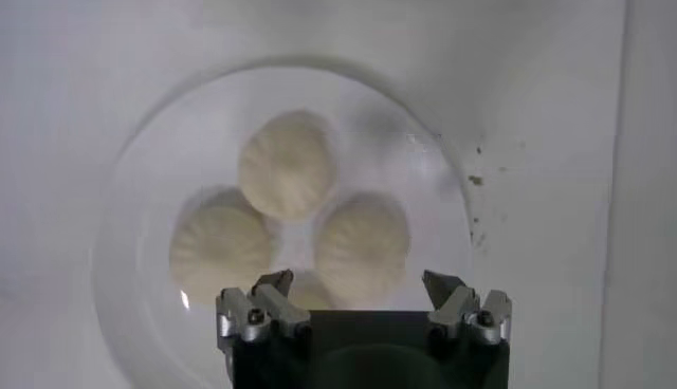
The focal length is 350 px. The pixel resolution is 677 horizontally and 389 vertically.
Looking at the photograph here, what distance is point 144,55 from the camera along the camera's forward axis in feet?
0.968

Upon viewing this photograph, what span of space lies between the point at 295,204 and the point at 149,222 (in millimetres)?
121

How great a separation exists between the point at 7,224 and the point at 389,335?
327mm

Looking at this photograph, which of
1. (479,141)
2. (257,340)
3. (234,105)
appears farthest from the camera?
(479,141)

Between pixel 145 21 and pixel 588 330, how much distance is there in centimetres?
51.1

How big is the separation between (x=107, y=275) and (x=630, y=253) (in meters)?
0.490

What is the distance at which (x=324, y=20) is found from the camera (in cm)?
31.3

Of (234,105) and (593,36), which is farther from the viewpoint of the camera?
(593,36)

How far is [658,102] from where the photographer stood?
1.096 ft

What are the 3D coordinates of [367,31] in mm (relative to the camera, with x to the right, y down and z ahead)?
(23, -152, 317)

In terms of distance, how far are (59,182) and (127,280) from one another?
0.101 m

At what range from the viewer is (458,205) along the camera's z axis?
313 millimetres

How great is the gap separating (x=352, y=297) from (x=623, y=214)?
28.9 centimetres

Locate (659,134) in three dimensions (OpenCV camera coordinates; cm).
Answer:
(30.6, -5.9, 33.2)

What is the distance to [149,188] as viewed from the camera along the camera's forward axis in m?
0.282

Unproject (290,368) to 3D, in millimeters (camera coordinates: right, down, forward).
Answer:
(-19, 64, 128)

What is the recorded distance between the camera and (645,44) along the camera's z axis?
34.4cm

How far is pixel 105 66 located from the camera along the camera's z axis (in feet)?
0.956

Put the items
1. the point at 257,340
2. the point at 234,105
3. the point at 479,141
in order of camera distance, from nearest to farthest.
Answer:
the point at 257,340 → the point at 234,105 → the point at 479,141

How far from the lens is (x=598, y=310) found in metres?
0.349

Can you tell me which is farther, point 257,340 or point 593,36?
point 593,36

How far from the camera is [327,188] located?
30.9 cm
